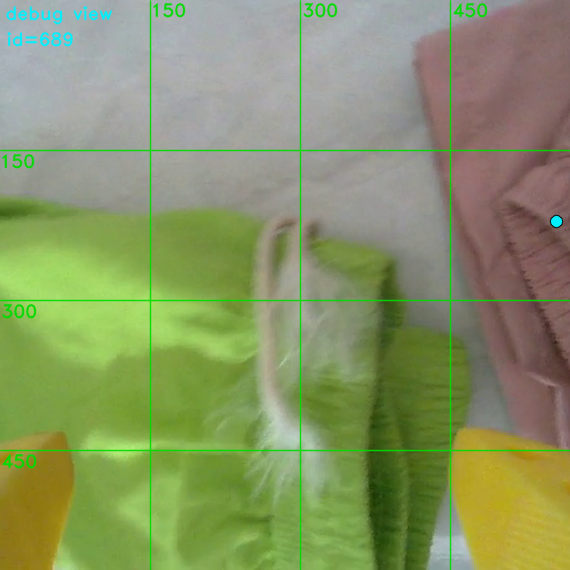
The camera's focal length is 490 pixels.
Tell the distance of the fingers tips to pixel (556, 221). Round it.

Roughly 0.18 m.

